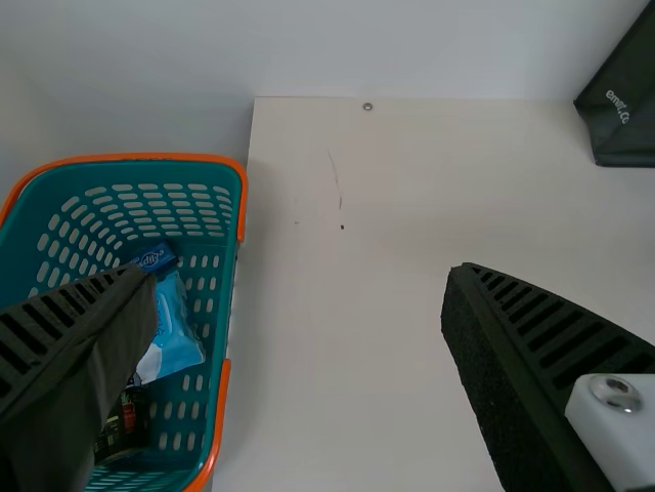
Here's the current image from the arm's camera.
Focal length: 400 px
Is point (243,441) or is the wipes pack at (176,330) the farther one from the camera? the wipes pack at (176,330)
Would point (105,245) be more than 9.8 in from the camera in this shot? yes
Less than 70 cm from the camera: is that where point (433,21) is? yes
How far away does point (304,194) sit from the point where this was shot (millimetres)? 522 mm
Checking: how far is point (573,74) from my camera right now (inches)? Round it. 22 in
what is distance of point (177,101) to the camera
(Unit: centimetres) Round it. 60 cm
